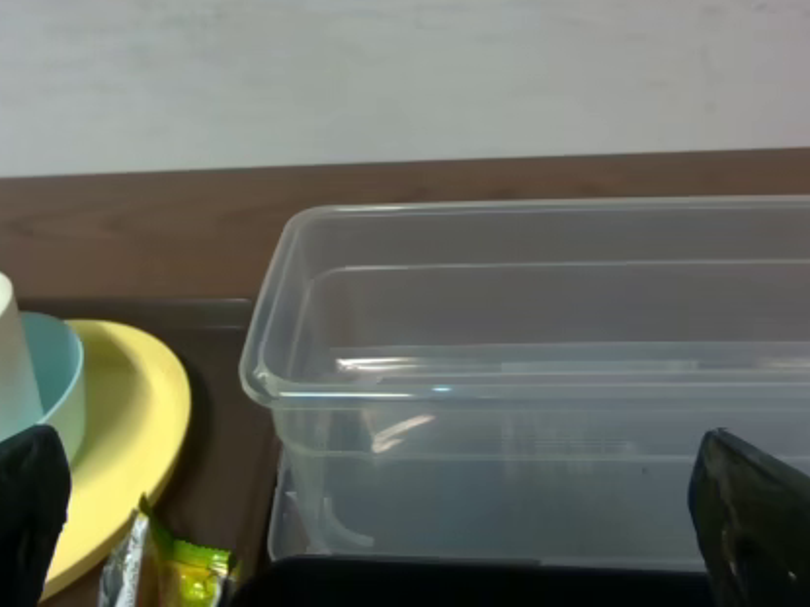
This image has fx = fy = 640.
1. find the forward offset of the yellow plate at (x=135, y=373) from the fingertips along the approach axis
8.5 inches
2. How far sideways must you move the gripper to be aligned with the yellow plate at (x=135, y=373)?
left by 5.2 inches
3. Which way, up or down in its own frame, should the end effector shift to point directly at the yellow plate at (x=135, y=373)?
down
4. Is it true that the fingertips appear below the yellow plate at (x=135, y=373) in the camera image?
yes
